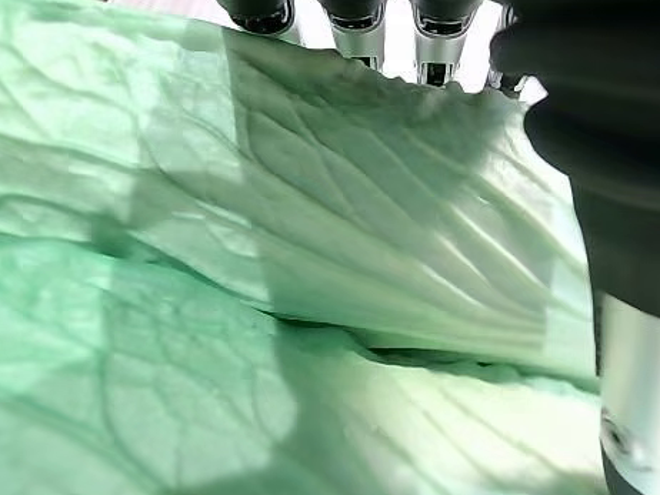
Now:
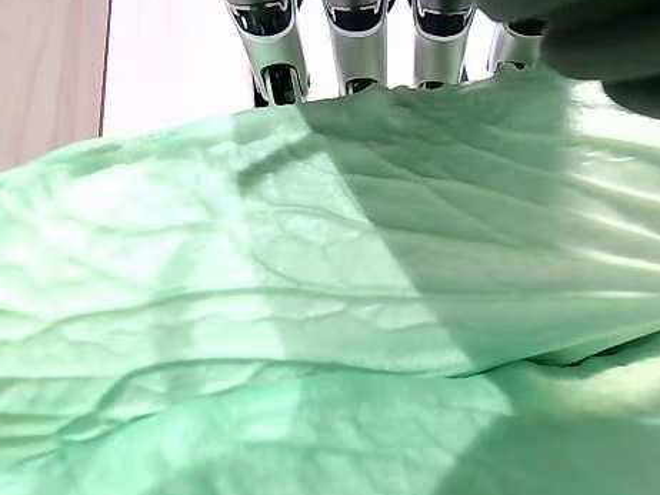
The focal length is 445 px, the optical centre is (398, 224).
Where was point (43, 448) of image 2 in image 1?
out of view
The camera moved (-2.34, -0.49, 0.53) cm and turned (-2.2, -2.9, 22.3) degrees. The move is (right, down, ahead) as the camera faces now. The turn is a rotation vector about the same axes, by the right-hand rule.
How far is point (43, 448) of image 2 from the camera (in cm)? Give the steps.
In image 1: out of view, so can't triangulate
Depth by eye: about 9.7 cm
